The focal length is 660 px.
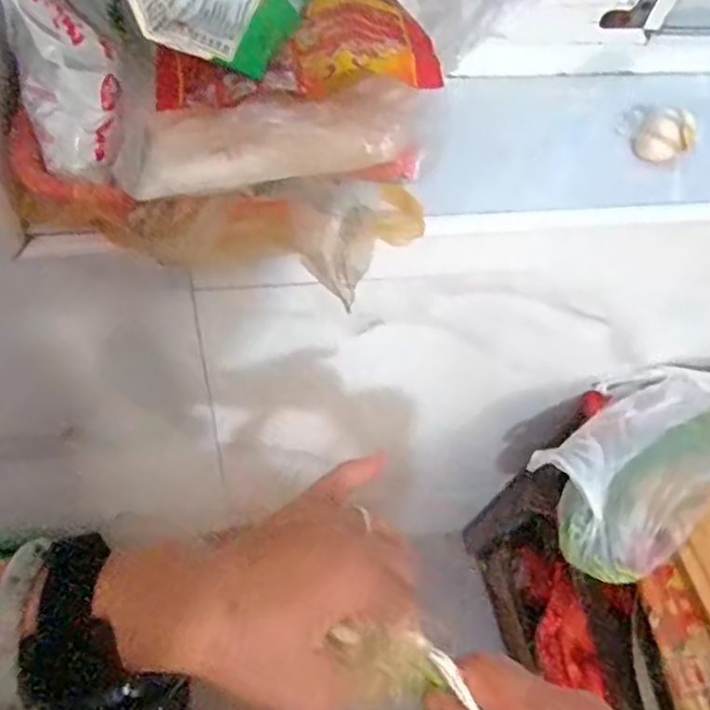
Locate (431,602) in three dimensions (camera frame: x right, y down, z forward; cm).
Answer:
(13.7, 44.7, 120.2)

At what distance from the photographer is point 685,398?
723mm

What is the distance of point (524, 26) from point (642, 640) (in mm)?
604

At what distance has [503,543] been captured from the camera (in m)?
1.168

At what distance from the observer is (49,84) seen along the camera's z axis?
1.132 ft

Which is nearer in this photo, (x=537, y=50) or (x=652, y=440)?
(x=537, y=50)

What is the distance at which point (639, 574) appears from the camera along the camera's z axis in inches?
26.89

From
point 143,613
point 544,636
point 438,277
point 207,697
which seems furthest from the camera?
point 207,697

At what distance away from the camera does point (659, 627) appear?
66.5 cm

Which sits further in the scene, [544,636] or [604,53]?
[544,636]

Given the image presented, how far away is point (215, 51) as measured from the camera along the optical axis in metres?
0.338

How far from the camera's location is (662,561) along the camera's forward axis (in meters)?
0.687

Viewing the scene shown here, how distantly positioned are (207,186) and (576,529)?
525 mm

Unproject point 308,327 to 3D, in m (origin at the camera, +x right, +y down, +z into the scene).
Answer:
(-0.040, -0.024, 0.569)

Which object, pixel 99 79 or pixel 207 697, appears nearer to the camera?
pixel 99 79

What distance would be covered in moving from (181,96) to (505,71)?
29.8 centimetres

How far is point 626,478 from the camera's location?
0.702 m

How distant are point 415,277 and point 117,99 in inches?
9.78

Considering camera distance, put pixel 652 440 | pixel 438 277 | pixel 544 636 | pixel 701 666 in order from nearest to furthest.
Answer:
1. pixel 438 277
2. pixel 701 666
3. pixel 652 440
4. pixel 544 636

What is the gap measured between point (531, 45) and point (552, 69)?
36 millimetres

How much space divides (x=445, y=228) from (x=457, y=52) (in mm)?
129

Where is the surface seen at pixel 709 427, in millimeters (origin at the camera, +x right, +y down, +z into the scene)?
(378, 77, 720)

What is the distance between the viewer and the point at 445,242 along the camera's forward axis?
0.488m
